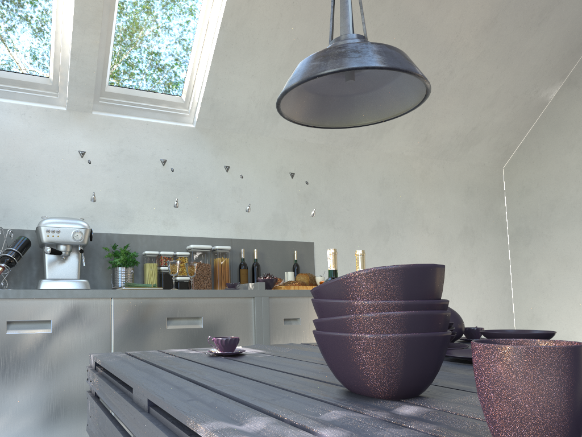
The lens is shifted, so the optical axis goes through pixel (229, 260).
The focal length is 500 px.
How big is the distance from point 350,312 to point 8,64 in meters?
3.47

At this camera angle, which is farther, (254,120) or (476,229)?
(476,229)

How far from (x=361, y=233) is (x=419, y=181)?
897 millimetres

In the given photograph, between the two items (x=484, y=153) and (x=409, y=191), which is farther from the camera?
(x=484, y=153)

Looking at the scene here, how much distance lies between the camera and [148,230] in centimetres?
373

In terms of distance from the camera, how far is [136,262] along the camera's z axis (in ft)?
11.4

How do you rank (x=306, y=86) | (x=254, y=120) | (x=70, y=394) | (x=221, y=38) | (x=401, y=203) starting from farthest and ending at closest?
(x=401, y=203), (x=254, y=120), (x=221, y=38), (x=70, y=394), (x=306, y=86)

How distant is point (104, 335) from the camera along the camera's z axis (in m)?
3.01

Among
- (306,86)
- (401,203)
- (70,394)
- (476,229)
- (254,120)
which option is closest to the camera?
(306,86)

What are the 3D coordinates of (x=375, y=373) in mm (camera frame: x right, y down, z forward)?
(220, 171, 756)

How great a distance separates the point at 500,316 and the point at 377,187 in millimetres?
1919

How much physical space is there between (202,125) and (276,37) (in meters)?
0.86

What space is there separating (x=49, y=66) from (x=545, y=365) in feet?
12.3

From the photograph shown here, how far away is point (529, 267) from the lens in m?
5.01

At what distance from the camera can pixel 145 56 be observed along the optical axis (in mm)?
3650

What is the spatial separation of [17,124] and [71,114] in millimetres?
377

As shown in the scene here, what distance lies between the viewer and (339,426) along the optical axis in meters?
0.62

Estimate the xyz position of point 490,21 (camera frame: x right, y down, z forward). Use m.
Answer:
(2.15, -1.95, 4.05)

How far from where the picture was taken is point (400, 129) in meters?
4.56

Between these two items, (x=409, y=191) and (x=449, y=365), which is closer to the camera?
(x=449, y=365)

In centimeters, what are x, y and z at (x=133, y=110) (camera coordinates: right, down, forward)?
(-73, -115, 381)

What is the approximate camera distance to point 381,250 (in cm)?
457

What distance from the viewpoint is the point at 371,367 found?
756 millimetres
